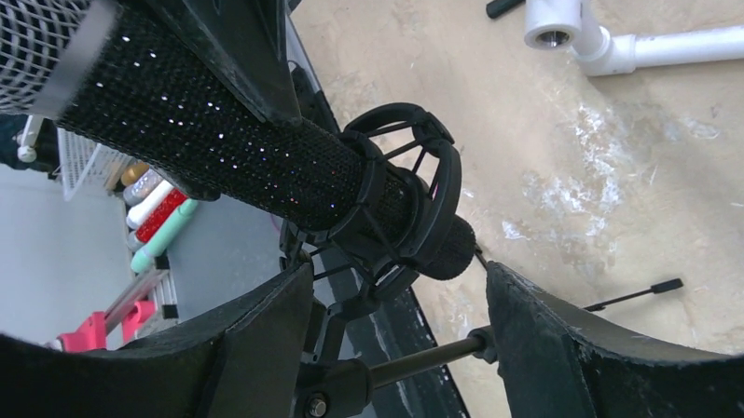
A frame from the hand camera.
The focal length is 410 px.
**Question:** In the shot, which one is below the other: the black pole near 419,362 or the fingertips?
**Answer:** the black pole near 419,362

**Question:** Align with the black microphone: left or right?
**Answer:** left

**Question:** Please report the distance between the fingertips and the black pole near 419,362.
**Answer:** 90 millimeters

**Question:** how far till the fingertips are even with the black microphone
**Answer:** 11 millimeters

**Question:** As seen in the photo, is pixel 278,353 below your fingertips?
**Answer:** yes

